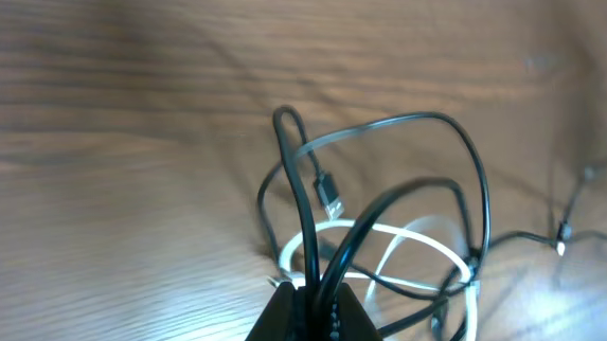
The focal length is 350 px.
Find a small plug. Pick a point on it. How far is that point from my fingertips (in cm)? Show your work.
Where the fingertips would meet: pixel (312, 302), depth ~ 9.5 cm
Small plug: pixel (324, 184), depth ~ 27.3 cm
Forward = object depth - fingertip depth = 27.3 - 9.5 = 17.8 cm
Right of the fingertips ~ 0.8 cm
Down from the fingertips ~ -3.0 cm
Distance = sqrt(forward**2 + right**2 + down**2) = sqrt(17.8**2 + 0.8**2 + (-3.0)**2) = 18.1 cm
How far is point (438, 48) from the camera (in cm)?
34.4
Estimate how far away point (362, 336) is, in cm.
6.5
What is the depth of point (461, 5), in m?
0.365
